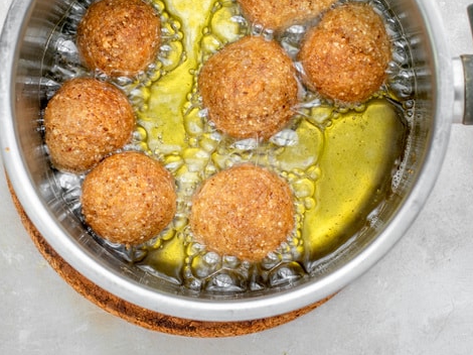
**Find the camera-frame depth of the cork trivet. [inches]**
That's 20.2 inches.

